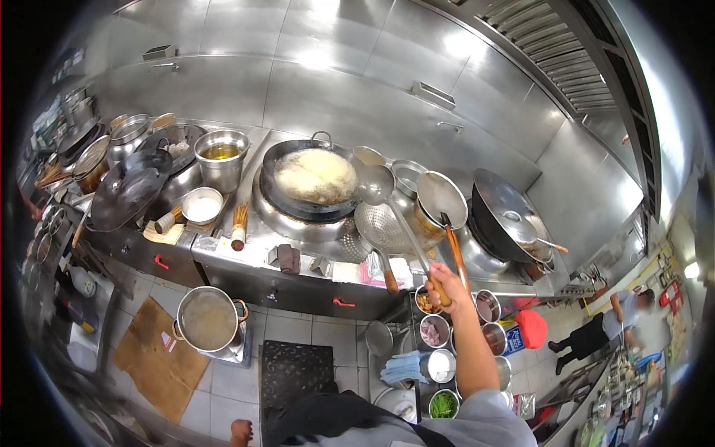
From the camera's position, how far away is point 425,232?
38.63 inches

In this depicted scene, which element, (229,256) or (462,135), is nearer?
(229,256)

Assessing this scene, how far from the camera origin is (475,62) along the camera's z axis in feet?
3.481

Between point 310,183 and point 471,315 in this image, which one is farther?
point 310,183

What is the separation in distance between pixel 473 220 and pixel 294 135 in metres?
1.191

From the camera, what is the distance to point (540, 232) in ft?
3.513

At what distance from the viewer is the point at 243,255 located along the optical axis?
2.328ft

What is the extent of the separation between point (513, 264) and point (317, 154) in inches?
51.96

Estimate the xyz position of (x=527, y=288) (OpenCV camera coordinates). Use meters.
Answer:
(1.072, 0.392, 1.173)

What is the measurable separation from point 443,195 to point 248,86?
1.244m

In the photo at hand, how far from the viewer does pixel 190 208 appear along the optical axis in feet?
2.221

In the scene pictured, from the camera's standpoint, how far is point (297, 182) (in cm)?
85.5

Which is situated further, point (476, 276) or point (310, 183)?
point (476, 276)

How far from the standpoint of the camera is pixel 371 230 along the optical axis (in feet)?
3.345

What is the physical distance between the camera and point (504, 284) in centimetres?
120.1

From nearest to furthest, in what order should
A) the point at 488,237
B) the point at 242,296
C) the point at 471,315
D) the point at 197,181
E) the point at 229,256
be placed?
the point at 471,315 → the point at 229,256 → the point at 197,181 → the point at 242,296 → the point at 488,237

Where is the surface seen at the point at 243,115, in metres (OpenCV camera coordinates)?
(-0.751, -0.714, 1.175)

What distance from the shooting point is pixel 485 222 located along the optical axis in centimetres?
114.4

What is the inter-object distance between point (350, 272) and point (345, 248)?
0.502 ft

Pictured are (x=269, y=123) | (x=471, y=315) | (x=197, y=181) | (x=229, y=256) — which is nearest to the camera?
(x=471, y=315)

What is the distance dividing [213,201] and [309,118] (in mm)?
835

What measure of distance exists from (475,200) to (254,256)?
3.782 ft

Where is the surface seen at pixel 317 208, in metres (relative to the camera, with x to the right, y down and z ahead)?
(-0.176, -0.075, 0.863)
